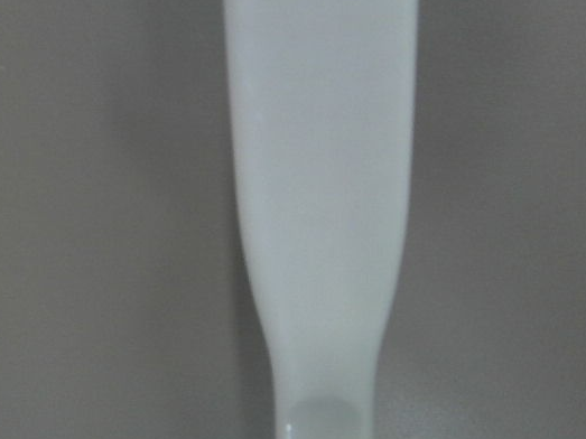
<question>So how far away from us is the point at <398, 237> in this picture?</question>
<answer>11.8 cm</answer>
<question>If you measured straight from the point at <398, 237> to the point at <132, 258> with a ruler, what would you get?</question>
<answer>21.1 cm</answer>
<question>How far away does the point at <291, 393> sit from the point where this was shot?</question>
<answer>12.2 cm</answer>
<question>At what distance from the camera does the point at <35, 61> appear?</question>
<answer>27.6 cm</answer>
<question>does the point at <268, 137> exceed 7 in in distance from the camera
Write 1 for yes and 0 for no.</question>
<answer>0</answer>
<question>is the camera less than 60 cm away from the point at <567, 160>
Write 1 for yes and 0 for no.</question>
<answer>1</answer>
